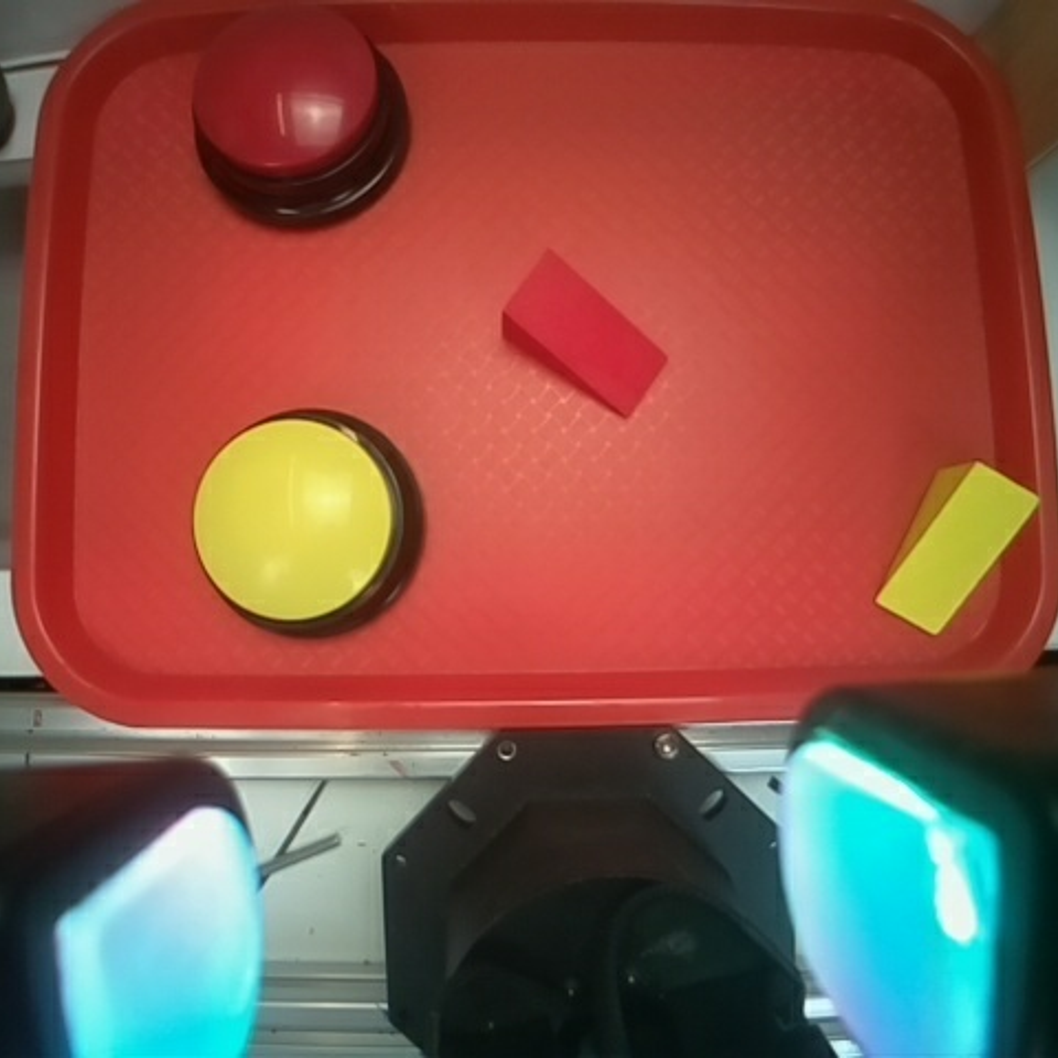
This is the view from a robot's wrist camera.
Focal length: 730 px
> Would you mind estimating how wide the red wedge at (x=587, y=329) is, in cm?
3.2 cm
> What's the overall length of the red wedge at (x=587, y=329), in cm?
6.4 cm
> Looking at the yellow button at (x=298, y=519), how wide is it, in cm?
7.0 cm
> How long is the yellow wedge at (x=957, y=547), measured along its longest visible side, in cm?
6.5 cm
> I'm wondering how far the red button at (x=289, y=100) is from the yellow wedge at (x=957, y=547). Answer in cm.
29.9 cm
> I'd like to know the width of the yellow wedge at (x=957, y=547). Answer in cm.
3.5 cm
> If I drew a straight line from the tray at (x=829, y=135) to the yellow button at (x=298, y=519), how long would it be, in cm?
26.5 cm
